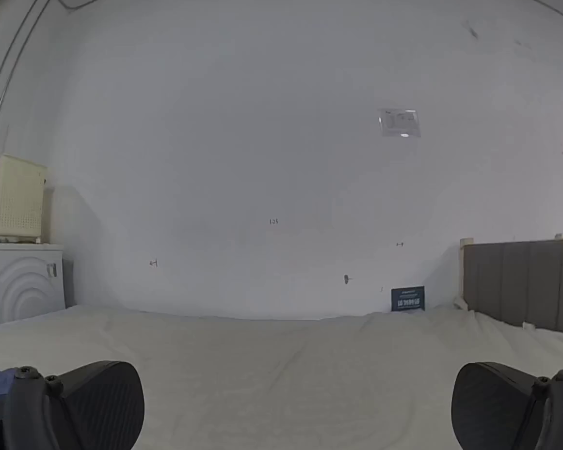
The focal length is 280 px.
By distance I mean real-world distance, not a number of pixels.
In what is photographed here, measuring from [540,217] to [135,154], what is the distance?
2.429 m

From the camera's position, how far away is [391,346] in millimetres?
742

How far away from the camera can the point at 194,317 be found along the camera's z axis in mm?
1177

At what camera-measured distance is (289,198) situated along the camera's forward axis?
4.303ft

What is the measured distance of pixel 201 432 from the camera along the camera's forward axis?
1.229 feet

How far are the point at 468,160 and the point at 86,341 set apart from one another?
6.204ft

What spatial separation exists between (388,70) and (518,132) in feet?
3.018

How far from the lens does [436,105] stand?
128.7 cm

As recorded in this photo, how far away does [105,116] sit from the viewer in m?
1.481

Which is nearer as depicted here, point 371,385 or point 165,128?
point 371,385

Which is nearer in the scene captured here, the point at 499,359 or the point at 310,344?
the point at 499,359

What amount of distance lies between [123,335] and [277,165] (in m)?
1.007

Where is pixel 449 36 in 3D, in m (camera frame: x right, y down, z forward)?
(1.087, -1.258, 1.313)

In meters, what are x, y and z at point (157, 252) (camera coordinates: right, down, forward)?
(-0.645, 0.139, 1.347)

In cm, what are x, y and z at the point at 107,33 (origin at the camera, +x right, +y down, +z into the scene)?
(-141.9, -154.0, 158.7)

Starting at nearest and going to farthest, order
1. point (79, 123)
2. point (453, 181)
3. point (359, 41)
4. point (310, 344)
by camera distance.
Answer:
point (310, 344), point (453, 181), point (359, 41), point (79, 123)

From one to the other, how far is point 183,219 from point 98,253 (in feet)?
1.967

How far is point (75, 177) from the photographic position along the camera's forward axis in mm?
1457

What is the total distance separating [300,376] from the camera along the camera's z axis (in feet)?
1.976

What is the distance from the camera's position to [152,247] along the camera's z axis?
1.352 meters

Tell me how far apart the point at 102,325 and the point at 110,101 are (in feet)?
4.586

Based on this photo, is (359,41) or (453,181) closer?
(453,181)

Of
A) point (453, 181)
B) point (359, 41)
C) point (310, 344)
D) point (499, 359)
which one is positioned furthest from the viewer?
point (359, 41)
